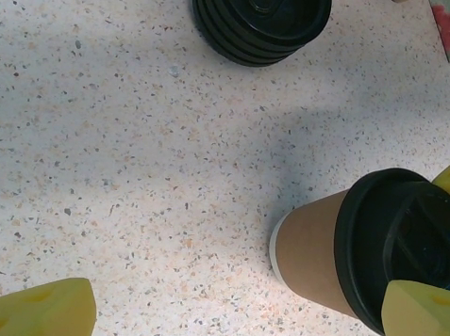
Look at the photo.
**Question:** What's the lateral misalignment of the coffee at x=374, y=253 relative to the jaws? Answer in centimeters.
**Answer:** 6.4 centimeters to the right

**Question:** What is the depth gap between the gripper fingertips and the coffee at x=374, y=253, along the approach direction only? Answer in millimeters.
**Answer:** 67 millimeters

